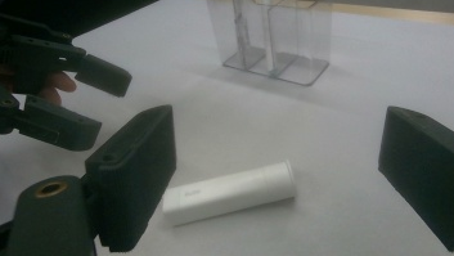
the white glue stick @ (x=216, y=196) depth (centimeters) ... 18.1
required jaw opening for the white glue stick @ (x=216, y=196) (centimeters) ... 2.3
